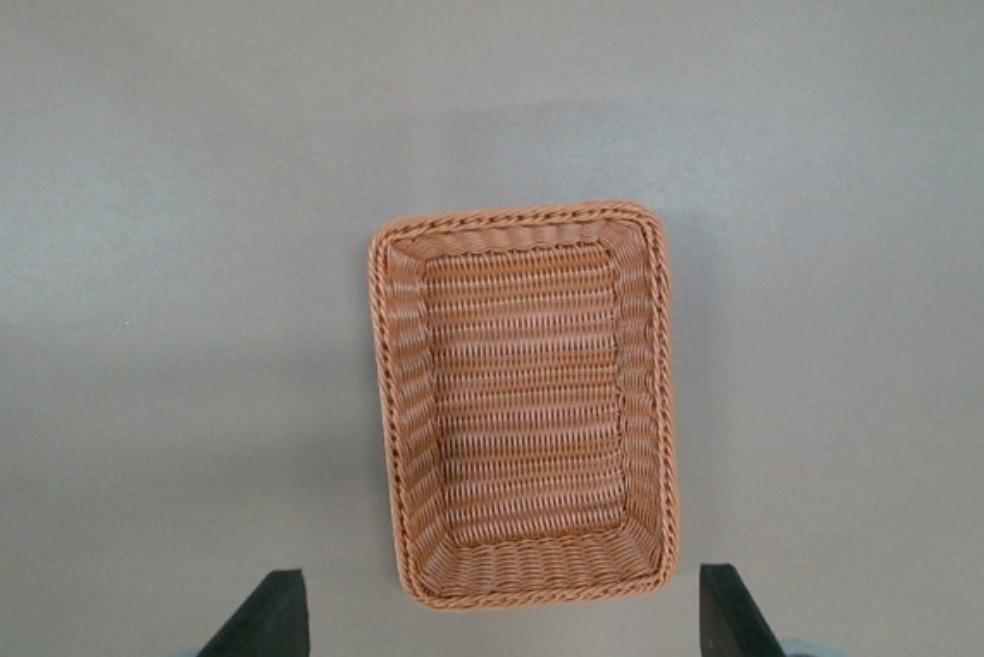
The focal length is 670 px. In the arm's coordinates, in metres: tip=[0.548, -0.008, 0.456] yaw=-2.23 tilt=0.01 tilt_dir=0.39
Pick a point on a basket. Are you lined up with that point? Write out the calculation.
Basket: pixel (519, 319)
Going straight down, the gripper lands at: (535, 347)
Gap right in the picture: about -0.013 m
Gap up in the picture: about 0.025 m
Picture right, in the arm's axes = (cos(yaw), sin(yaw)) = (cos(-2.23), sin(-2.23)) = (-0.612, -0.790)
Picture up, in the arm's axes = (-sin(yaw), cos(yaw)) = (0.790, -0.612)
Move = gap right * picture right + gap up * picture up = -0.013 * (-0.612, -0.790) + 0.025 * (0.790, -0.612) = (0.028, -0.005) m
New position = tip + move = (0.548, -0.008) + (0.028, -0.005) = (0.576, -0.013) m
Length of the move = sqrt(0.028^2 + (-0.005)^2) = 0.028 m
Lined up (within 0.02 m)? 0.028 >= 0.02, so no
